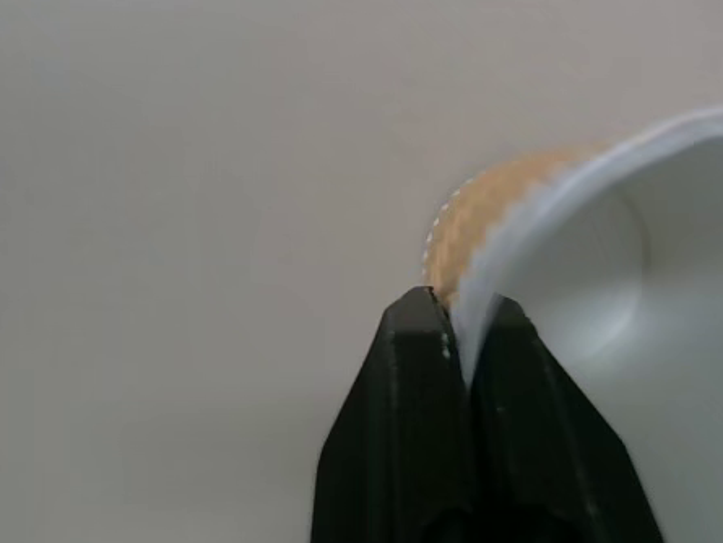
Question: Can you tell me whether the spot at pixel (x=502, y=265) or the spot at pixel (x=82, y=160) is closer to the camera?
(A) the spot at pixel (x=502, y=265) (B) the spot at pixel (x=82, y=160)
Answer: A

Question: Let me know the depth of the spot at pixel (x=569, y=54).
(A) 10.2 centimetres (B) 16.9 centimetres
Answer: B

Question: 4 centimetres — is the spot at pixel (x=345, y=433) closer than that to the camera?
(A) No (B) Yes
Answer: A

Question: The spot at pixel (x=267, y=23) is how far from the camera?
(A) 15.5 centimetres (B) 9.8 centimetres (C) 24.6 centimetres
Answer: A

